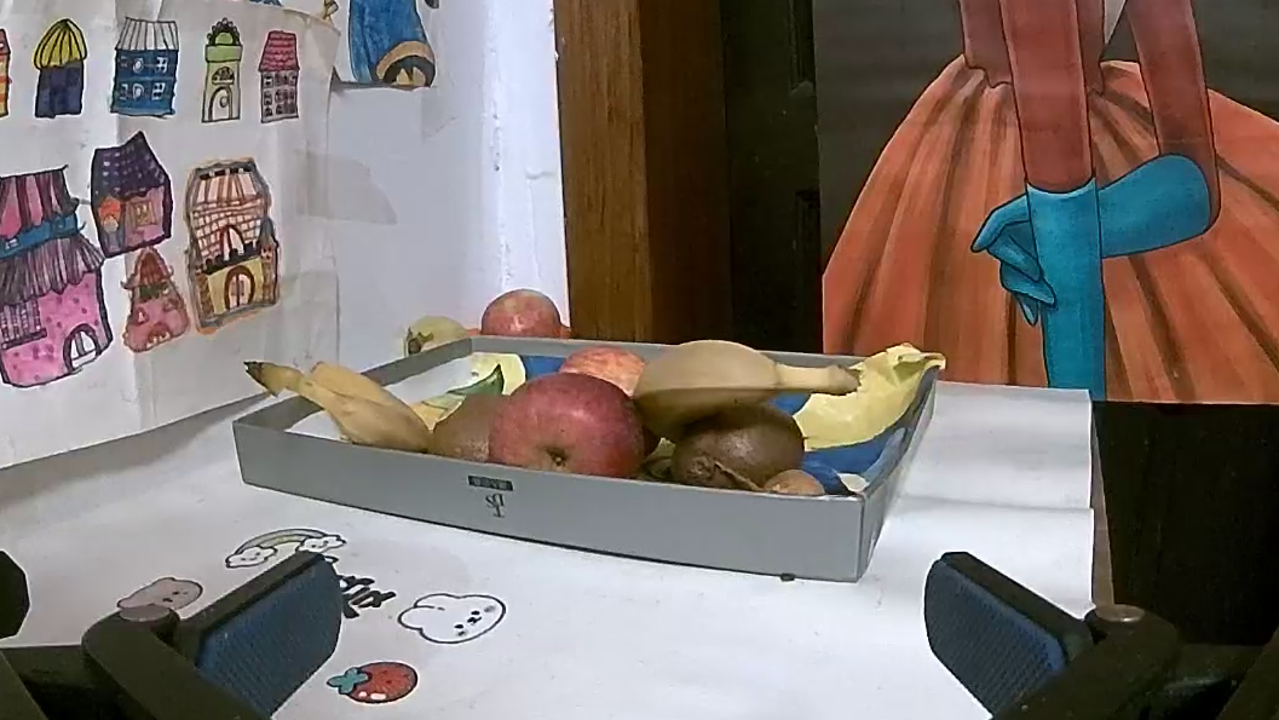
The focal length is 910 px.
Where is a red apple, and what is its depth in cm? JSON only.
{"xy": [577, 424], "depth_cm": 39.0}
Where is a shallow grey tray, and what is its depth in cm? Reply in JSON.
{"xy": [806, 537], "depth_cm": 34.3}
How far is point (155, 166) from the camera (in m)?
0.468
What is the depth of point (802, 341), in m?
0.955
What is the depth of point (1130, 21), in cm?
74.9
